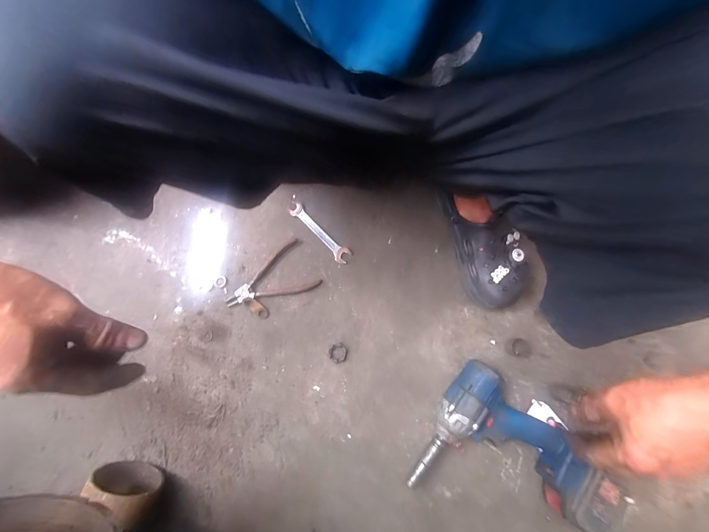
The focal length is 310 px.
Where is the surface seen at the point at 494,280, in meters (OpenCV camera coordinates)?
(0.211, 0.022, 0.467)

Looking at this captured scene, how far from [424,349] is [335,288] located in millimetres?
178

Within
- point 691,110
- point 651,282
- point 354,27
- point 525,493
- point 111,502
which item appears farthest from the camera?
point 525,493

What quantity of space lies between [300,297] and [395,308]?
0.163 metres

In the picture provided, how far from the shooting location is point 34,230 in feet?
1.837

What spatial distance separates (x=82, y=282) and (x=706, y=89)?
2.405 feet

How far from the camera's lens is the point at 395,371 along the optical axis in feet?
1.628

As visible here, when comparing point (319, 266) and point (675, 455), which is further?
point (319, 266)

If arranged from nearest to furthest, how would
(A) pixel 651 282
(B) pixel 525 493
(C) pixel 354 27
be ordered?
(A) pixel 651 282, (C) pixel 354 27, (B) pixel 525 493

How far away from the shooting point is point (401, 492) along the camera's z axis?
457 mm

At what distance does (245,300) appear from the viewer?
1.697ft

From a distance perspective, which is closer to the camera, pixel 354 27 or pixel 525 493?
pixel 354 27

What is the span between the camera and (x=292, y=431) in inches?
18.82

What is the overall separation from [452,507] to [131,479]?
455mm

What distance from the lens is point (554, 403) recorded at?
1.574 feet

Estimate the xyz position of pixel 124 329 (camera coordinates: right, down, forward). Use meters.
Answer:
(-0.184, 0.051, 0.248)

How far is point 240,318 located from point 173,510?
288 millimetres

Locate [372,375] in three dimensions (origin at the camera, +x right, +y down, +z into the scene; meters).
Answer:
(0.028, 0.176, 0.497)

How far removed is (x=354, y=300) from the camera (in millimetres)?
527

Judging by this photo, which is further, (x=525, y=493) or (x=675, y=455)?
(x=525, y=493)

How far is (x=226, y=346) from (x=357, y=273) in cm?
24.9

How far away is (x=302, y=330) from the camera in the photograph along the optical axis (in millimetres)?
514

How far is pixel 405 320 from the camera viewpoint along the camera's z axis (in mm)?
516
